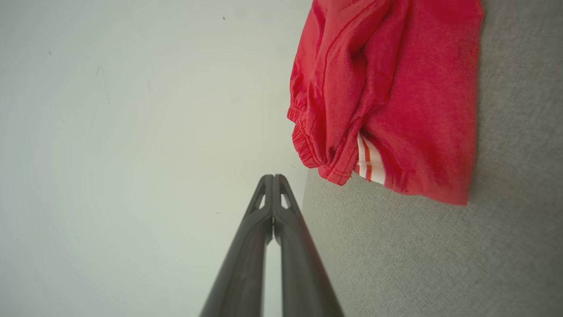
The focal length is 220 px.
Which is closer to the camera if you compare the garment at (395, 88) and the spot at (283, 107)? Between the spot at (283, 107) and the garment at (395, 88), the nearer to the camera turns out to be the garment at (395, 88).
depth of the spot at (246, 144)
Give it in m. The spot at (246, 144) has a depth from the camera of 0.60 m.
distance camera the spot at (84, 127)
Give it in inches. The distance between the lens and the spot at (84, 127) is 21 in.
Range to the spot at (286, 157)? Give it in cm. The spot at (286, 157) lies at roughly 63 cm from the camera.
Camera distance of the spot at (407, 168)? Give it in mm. The camera is separated from the spot at (407, 168) by 140 mm.
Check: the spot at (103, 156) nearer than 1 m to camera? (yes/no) yes
